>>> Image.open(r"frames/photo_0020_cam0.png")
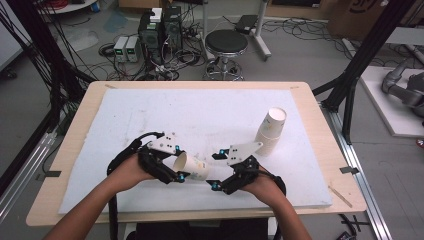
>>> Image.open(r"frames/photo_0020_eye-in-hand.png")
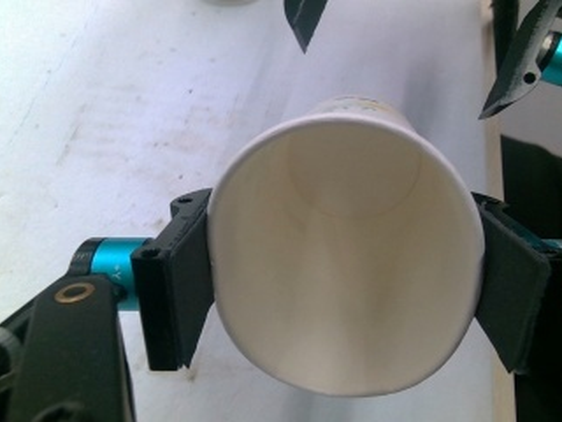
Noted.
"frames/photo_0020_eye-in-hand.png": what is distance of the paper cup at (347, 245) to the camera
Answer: Close to 5.9 inches.
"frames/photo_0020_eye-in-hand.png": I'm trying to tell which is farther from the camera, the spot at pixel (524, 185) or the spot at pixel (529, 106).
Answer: Probably the spot at pixel (529, 106).
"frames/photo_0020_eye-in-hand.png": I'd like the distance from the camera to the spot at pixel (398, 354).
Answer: Looks like 3.7 inches.
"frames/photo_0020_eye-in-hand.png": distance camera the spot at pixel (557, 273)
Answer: I'd say 2.6 inches.
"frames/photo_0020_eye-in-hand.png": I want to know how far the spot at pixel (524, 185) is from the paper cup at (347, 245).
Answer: Best guess: 10.2 inches.
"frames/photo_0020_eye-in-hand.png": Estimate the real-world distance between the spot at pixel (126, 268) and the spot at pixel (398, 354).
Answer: approx 2.7 inches
